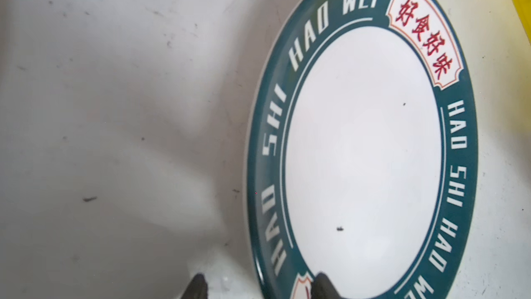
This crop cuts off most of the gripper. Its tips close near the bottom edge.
The horizontal offset in the image from the tool tip to the green-rimmed plate seen at (363, 150) is 6 cm right.
Along the camera's viewing axis, the green-rimmed plate seen at (363, 150) is 15 cm out.
